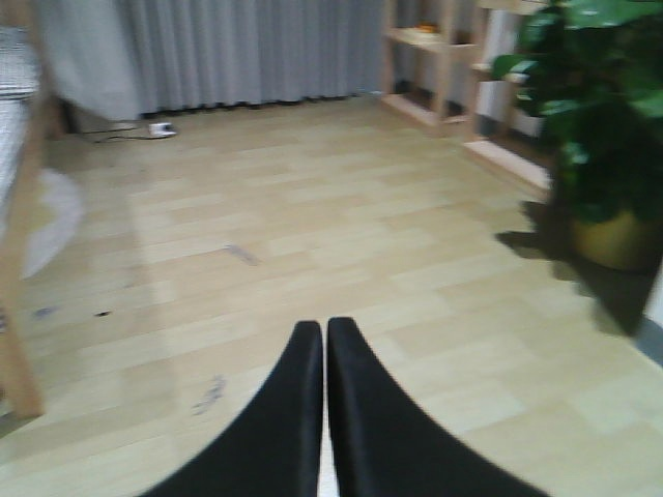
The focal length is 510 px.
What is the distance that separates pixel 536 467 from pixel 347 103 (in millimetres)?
2746

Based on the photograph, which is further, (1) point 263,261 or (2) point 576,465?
(1) point 263,261

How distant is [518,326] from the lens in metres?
1.523

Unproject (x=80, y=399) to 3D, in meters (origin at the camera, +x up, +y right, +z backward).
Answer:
(-0.418, -0.579, -1.250)

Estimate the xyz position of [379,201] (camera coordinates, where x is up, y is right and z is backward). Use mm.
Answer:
(108, 257, -2221)

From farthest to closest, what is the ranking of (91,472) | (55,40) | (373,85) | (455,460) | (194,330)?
1. (373,85)
2. (55,40)
3. (194,330)
4. (91,472)
5. (455,460)

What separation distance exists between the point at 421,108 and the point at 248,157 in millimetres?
1176

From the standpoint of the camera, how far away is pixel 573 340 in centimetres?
147.5

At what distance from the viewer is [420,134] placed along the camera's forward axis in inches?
117.02

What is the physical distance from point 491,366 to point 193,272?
3.196 ft

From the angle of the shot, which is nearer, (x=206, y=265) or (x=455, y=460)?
(x=455, y=460)

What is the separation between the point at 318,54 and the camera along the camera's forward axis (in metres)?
3.356

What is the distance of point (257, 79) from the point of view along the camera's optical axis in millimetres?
3237

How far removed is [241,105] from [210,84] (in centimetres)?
30.0

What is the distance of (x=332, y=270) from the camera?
1.755 metres

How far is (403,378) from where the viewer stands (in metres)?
1.334

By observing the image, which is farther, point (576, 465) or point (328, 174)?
point (328, 174)

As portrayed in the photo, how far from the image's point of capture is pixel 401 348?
4.686 feet

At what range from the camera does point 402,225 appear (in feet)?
6.685

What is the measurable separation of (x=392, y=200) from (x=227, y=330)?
1.038 metres

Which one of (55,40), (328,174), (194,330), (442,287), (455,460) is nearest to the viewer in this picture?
(455,460)

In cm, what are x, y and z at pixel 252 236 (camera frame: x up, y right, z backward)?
(-3.9, -25.8, -194.5)

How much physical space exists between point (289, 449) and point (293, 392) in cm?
1.7
